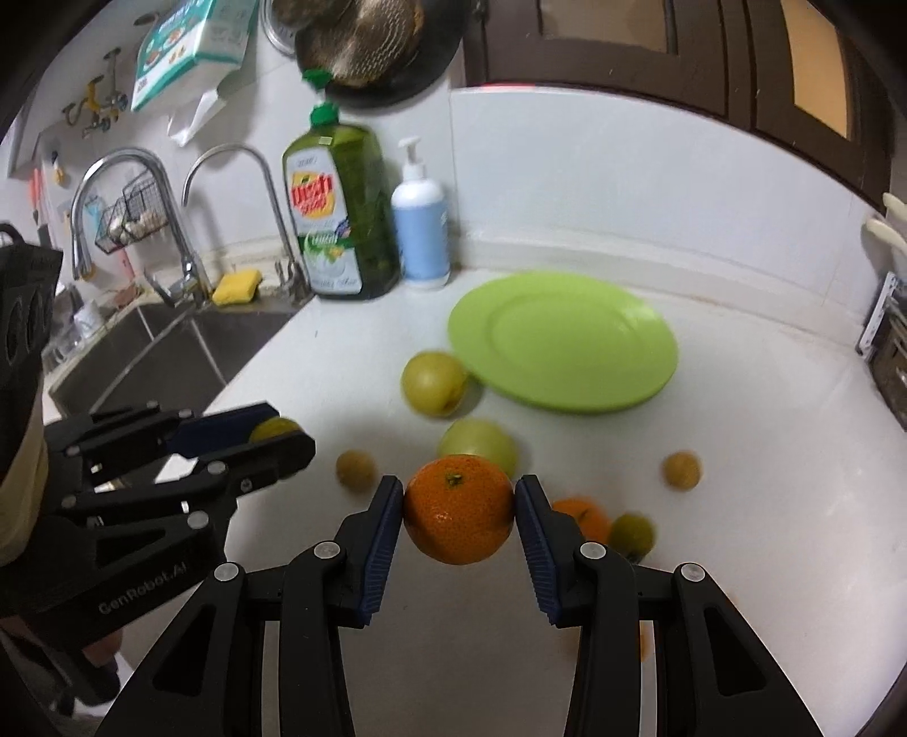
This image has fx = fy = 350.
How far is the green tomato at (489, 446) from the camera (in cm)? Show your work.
Real span ≈ 4.4 cm
Edges: (445, 433), (517, 454)
Apparent span = √((517 − 445)² + (454 − 433)²) = 75 px
Depth = focal length × real span / apparent span = 350 × 4.4 / 75 = 20.5 cm
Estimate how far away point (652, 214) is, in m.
0.347
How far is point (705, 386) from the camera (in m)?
0.269
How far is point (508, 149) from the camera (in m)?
0.346
